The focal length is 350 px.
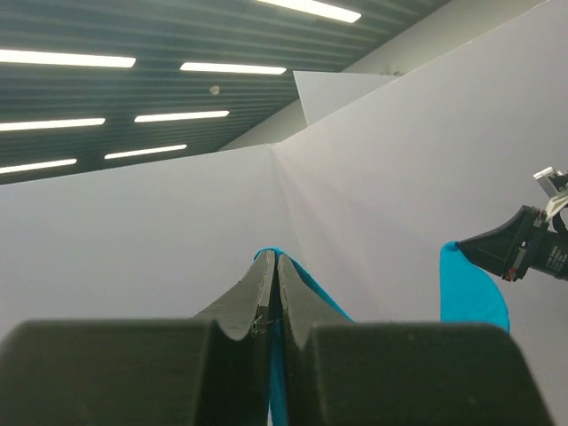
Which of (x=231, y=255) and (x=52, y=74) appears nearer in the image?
(x=231, y=255)

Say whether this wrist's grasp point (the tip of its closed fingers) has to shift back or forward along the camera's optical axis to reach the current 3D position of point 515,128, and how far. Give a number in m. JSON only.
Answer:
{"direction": "forward", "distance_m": 0.541}

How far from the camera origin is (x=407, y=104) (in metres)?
0.829

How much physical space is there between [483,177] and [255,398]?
0.838 metres

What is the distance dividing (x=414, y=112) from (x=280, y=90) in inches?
154.69

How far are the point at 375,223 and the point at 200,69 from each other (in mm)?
3130

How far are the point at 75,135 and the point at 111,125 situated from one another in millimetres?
393

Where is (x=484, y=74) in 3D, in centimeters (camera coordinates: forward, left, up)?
(70.4, -42.4, 28.9)

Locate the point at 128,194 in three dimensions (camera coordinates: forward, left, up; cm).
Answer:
(86.6, 37.1, 5.4)

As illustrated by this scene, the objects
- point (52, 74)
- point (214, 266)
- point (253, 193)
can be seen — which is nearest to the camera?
point (214, 266)

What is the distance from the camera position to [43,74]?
2857 millimetres

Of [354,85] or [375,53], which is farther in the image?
[375,53]

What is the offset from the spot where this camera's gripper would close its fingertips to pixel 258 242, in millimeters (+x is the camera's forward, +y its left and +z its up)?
(953, 56, -65)

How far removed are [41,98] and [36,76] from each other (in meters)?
0.302

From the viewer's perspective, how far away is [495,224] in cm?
75.8

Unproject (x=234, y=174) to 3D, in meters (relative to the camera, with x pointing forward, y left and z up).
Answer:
(1.077, 0.131, 0.129)

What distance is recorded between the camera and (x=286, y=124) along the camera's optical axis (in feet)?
16.194

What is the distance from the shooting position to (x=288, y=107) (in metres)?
4.890

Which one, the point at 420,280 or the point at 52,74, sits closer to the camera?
the point at 420,280

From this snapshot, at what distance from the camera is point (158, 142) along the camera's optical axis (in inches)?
183.68

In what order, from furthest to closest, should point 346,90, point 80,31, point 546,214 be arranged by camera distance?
point 80,31
point 346,90
point 546,214

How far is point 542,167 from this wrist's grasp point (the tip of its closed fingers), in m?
0.754

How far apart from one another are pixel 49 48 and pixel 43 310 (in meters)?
2.728

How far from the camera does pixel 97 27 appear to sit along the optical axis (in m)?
2.604

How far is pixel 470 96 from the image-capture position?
73.0cm

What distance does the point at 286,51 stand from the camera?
3.738m

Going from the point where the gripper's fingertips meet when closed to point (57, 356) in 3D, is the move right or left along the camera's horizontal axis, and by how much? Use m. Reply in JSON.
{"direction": "left", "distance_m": 0.018}
